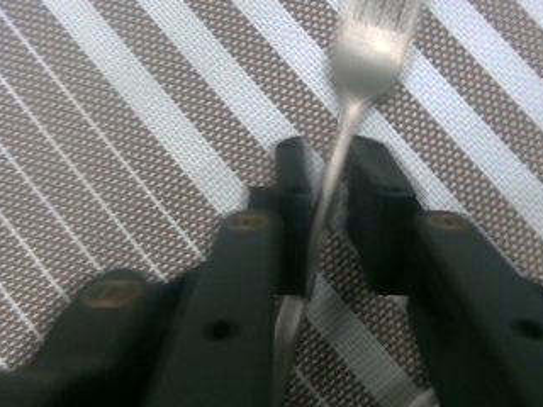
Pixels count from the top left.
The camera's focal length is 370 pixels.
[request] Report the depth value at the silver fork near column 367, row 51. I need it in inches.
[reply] 4.3 inches.
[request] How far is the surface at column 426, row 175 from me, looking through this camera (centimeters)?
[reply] It's 10.8 centimeters away.
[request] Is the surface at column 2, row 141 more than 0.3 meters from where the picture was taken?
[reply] Nope
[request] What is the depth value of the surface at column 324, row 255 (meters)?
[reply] 0.108 meters.
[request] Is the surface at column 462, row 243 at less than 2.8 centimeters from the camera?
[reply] Nope
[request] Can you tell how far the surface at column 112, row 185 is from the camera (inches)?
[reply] Around 4.6 inches.
